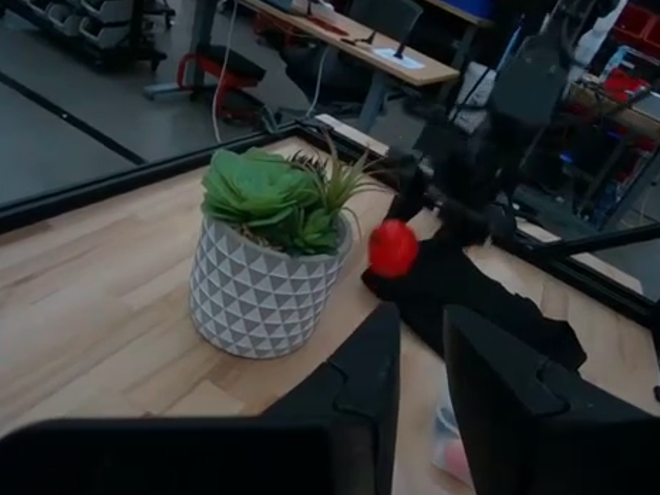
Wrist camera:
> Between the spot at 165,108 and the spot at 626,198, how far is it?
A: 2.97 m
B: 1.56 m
A
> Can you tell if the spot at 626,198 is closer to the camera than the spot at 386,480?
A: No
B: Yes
A
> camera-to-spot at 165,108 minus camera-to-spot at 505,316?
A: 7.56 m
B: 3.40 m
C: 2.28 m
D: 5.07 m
C
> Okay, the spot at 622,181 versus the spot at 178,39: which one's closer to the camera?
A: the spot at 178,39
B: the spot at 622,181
B
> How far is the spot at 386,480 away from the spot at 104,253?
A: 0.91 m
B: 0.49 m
B
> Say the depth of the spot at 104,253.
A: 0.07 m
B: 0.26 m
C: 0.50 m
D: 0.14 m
C
